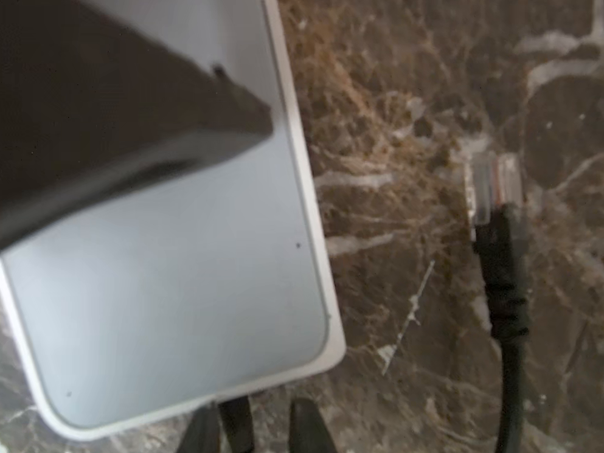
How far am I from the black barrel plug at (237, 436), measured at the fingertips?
0.8 inches
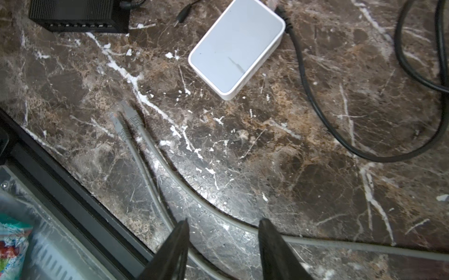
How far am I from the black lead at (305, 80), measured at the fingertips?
6.4 inches
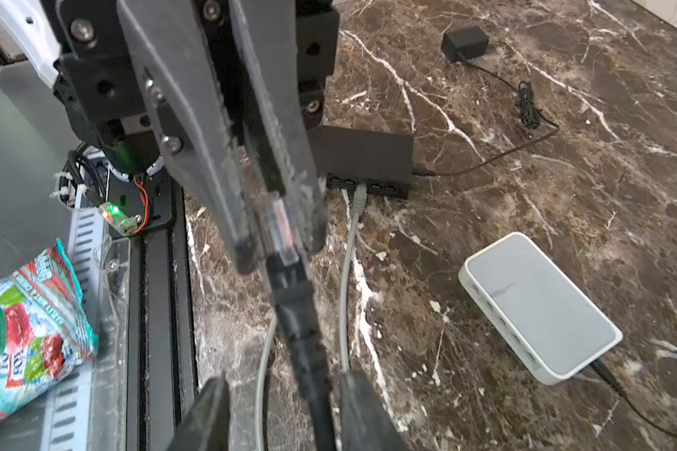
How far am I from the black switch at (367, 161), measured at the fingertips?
12.9 inches
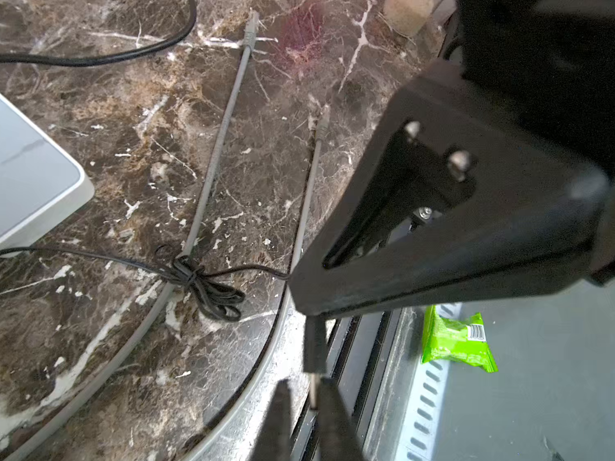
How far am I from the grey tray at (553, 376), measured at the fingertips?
15.4 inches
